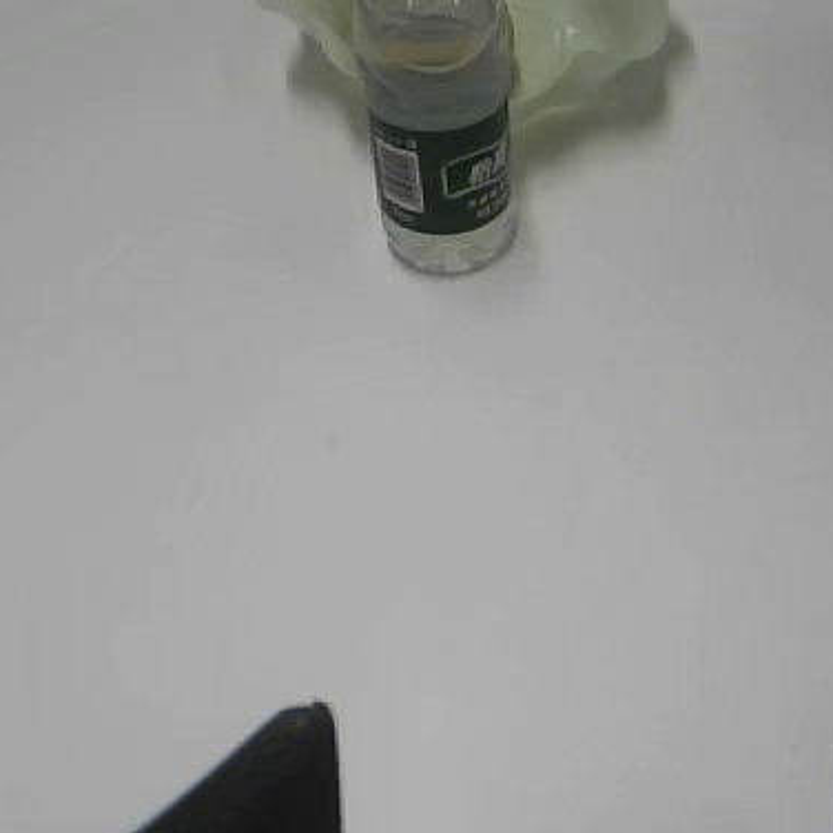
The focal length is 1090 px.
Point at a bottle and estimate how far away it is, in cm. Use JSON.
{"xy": [437, 56], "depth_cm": 40.6}
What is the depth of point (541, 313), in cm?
47.3
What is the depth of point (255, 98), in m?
0.56
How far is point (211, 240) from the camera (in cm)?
49.8
